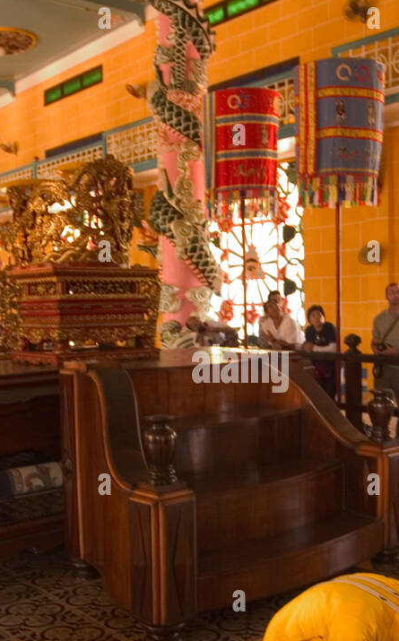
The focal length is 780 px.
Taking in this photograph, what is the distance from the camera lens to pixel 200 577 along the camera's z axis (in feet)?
9.17

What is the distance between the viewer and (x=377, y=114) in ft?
22.7

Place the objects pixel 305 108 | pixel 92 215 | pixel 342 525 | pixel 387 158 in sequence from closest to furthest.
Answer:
pixel 342 525 < pixel 92 215 < pixel 305 108 < pixel 387 158

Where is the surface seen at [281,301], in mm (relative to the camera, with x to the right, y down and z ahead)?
(817, -178, 7823)

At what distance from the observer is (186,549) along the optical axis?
107 inches

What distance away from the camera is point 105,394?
331 centimetres

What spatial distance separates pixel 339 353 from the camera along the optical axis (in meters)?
6.33

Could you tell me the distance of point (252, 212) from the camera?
785 centimetres

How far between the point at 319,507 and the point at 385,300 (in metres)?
6.59

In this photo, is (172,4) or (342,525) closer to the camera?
(342,525)

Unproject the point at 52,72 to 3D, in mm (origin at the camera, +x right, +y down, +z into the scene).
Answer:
(-2978, -5010, 16819)

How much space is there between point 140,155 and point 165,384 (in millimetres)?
9210

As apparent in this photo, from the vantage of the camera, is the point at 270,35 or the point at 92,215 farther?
the point at 270,35

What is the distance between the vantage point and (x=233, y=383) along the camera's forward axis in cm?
404

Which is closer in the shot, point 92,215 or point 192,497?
point 192,497

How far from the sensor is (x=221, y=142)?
7.40 metres

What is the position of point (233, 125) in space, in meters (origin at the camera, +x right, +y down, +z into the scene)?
(0.32, -1.74, 7.31)

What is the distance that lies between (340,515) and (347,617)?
1690 mm

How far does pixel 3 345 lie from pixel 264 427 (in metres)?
2.17

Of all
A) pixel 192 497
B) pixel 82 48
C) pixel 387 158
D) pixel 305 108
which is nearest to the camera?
pixel 192 497

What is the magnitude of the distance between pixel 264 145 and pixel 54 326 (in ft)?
12.7

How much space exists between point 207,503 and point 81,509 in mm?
654

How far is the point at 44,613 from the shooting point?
3.16 metres
